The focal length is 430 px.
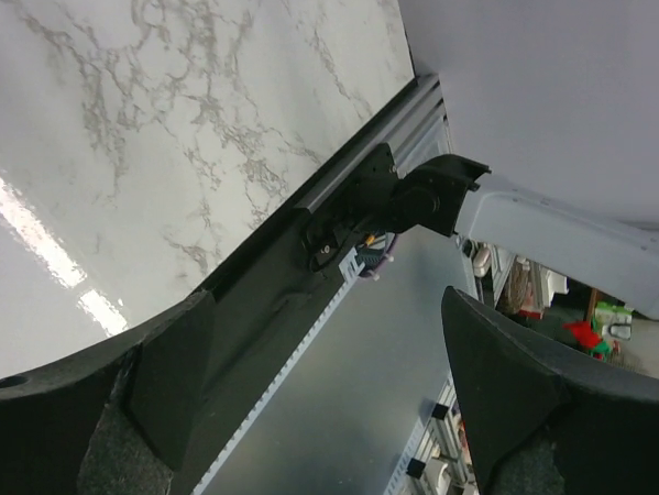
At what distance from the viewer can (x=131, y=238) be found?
1.016 feet

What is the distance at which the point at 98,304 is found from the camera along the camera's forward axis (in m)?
0.295

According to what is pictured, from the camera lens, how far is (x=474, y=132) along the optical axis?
72.8 cm

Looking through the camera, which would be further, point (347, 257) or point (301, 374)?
point (347, 257)

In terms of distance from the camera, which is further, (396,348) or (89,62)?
(396,348)

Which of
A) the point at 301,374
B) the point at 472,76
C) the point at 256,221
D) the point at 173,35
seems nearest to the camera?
the point at 173,35

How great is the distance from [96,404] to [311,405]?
0.448 m

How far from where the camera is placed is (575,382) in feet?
0.245

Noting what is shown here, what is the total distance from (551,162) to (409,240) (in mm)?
276

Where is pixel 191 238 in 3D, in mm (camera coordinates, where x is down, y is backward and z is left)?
(-8, -351, 112)

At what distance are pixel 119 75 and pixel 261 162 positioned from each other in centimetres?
14.3

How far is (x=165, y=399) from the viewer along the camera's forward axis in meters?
0.105

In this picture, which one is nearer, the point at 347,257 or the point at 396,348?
the point at 347,257

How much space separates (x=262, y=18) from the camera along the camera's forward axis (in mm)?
389

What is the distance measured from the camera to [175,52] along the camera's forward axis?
1.063 ft

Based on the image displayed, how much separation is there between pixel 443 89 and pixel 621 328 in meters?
3.008

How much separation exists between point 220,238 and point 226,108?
111mm

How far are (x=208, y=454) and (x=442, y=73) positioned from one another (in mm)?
626

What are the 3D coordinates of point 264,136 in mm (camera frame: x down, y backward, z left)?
(-104, -405, 61)

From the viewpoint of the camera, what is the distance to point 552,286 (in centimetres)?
135.2

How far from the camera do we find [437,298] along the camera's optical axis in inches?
29.86

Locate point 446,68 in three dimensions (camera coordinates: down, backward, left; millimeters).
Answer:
(-284, -679, -185)

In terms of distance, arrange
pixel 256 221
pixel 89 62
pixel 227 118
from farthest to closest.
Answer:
pixel 256 221
pixel 227 118
pixel 89 62
